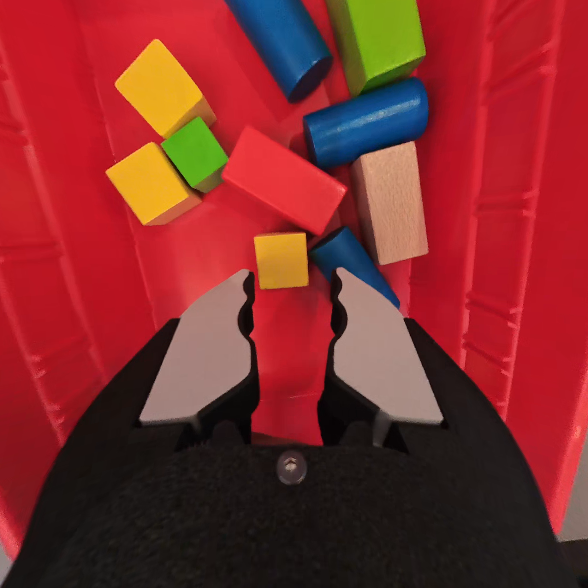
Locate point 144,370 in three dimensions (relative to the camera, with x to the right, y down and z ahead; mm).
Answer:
(-43, 22, 73)

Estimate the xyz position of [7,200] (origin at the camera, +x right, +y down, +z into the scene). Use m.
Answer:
(-0.111, -0.036, 0.098)

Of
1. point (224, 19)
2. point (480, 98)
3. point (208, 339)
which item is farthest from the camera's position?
point (224, 19)

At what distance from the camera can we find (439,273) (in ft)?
0.489

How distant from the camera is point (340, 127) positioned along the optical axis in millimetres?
128

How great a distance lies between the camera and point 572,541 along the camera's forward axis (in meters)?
0.298

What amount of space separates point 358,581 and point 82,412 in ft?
0.462

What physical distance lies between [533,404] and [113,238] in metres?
0.223

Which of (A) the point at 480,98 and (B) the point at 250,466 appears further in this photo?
(A) the point at 480,98

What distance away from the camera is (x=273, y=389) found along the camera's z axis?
0.653ft

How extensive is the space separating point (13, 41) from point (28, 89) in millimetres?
16

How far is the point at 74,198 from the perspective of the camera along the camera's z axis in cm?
12.5

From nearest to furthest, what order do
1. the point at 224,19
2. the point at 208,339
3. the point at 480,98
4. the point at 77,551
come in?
the point at 77,551, the point at 208,339, the point at 480,98, the point at 224,19

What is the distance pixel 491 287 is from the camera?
11.8cm

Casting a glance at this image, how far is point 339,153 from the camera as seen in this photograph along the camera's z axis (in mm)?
135

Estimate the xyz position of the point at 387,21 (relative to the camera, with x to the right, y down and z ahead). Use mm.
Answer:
(43, -125, 114)

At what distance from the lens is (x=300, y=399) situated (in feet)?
0.661

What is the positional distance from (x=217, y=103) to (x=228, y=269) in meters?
0.098

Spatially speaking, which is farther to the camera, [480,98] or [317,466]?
[480,98]

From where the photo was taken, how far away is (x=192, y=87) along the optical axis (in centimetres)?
12.0

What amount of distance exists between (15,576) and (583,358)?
0.152m

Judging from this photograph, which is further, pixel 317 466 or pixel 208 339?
pixel 208 339

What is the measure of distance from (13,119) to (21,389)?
0.351 feet
